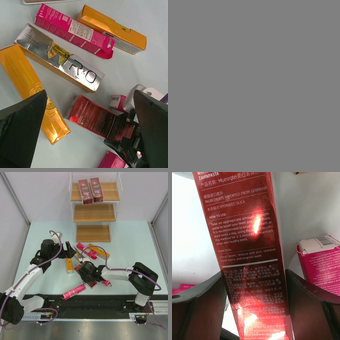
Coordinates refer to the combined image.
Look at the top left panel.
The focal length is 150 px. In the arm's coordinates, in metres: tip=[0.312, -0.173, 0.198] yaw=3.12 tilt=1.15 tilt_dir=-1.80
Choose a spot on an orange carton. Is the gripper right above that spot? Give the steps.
Orange carton: at (32, 87)
Spot straight below the gripper: (52, 102)
Offset right in the picture ≈ -0.047 m
Offset up in the picture ≈ 0.024 m
Picture right, in the arm's axes = (cos(yaw), sin(yaw)) = (cos(3.12), sin(3.12)) = (-1.000, 0.022)
Picture up, in the arm's axes = (-sin(yaw), cos(yaw)) = (-0.022, -1.000)
Move = offset right * picture right + offset up * picture up = -0.047 * (-1.000, 0.022) + 0.024 * (-0.022, -1.000) = (0.046, -0.025) m
New position = tip + move = (0.312, -0.173) + (0.046, -0.025) = (0.358, -0.198) m
Length of the move = sqrt(0.046^2 + (-0.025)^2) = 0.052 m
Lined up (within 0.02 m)? 0.052 >= 0.02, so no
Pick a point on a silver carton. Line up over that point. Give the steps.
Silver carton: at (59, 61)
Spot straight below the gripper: (52, 102)
Offset right in the picture ≈ 0.001 m
Offset up in the picture ≈ 0.078 m
Picture right, in the arm's axes = (cos(yaw), sin(yaw)) = (cos(3.12), sin(3.12)) = (-1.000, 0.022)
Picture up, in the arm's axes = (-sin(yaw), cos(yaw)) = (-0.022, -1.000)
Move = offset right * picture right + offset up * picture up = 0.001 * (-1.000, 0.022) + 0.078 * (-0.022, -1.000) = (-0.003, -0.078) m
New position = tip + move = (0.312, -0.173) + (-0.003, -0.078) = (0.309, -0.251) m
Length of the move = sqrt((-0.003)^2 + (-0.078)^2) = 0.078 m
Already lined up (within 0.02 m)? 0.078 >= 0.02, so no
